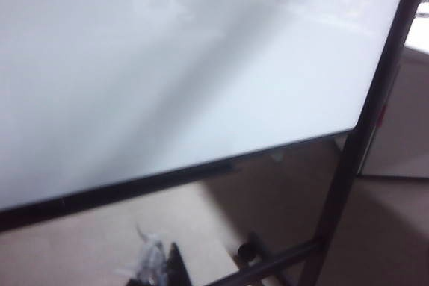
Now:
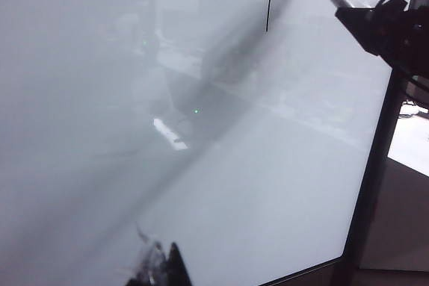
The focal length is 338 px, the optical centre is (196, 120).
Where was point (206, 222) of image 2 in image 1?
[213, 63]
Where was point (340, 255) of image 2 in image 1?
[352, 128]
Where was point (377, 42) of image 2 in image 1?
out of view
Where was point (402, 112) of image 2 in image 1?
[419, 11]
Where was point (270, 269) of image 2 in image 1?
[279, 131]
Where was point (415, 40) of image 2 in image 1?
out of view
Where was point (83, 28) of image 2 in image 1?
out of view
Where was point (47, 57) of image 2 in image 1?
out of view
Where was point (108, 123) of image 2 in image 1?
out of view
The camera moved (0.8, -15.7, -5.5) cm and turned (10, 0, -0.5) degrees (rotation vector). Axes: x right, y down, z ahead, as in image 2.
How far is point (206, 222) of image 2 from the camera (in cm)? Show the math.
In image 1: (213, 63)
Lens distortion: small
Corrected for the turn = (213, 63) rotated by (-10, 0, 0.5) degrees = (213, 123)
Disparity in y = 123 - 222 = -99 px
Pixels from centre = 123 - 120 = 3 px
Depth = (focal length · move down - pixels from centre · move ahead) / disparity = (338 · (-15.7) - 3 · (-5.5)) / (-99) = (-5306.6 - (-16.5)) / (-99) = -5290.1 / (-99) = 53.4 cm
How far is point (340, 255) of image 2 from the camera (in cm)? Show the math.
In image 1: (352, 128)
Lens distortion: small
Corrected for the turn = (352, 128) rotated by (-10, 0, 0.5) degrees = (355, 189)
Disparity in y = 189 - 255 = -66 px
Pixels from centre = 189 - 120 = 69 px
Depth = (focal length · move down - pixels from centre · move ahead) / disparity = (338 · (-15.7) - 69 · (-5.5)) / (-66) = (-5306.6 - (-379.5)) / (-66) = -4927.1 / (-66) = 74.7 cm
